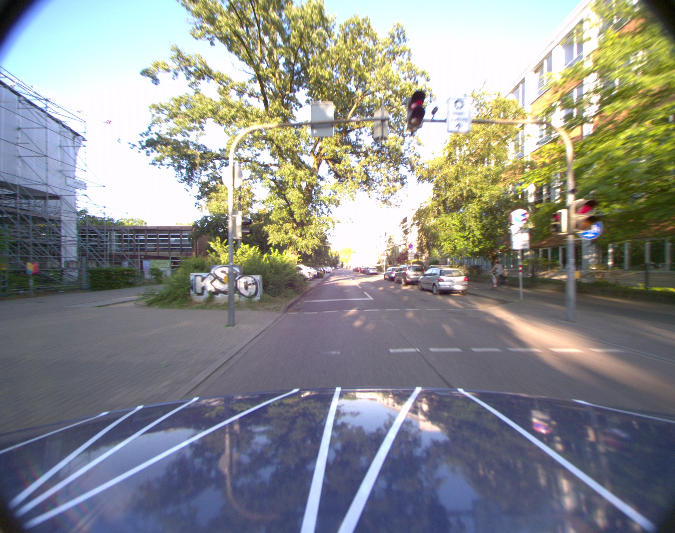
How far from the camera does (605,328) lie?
6842 mm

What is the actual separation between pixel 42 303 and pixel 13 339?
6692 mm

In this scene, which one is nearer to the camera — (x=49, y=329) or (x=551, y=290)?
(x=49, y=329)

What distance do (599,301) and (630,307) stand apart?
110cm

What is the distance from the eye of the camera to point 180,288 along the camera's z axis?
8955 mm

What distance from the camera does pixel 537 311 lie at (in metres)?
9.46

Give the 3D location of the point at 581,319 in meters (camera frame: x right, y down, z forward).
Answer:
(8.20, 1.71, 8.00)

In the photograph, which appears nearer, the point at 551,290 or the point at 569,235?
the point at 569,235

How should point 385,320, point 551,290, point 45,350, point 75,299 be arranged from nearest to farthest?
point 45,350 → point 385,320 → point 75,299 → point 551,290

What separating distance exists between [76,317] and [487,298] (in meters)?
18.0

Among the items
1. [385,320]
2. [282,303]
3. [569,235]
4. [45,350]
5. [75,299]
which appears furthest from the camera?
[75,299]

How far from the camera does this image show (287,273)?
1222cm

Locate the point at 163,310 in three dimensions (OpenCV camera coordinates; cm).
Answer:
(-643, 152, 868)

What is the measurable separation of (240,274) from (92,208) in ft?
82.1

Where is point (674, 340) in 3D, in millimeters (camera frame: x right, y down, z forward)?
(8066, 1707, 5703)

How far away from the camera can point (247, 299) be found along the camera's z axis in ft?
30.2

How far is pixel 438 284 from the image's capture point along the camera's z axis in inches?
478

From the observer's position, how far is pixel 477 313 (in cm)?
971

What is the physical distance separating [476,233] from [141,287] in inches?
932

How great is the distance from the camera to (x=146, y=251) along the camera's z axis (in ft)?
133

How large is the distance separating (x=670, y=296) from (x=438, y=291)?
1037 cm

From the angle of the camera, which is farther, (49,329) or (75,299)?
(75,299)

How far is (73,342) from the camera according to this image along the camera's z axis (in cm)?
526
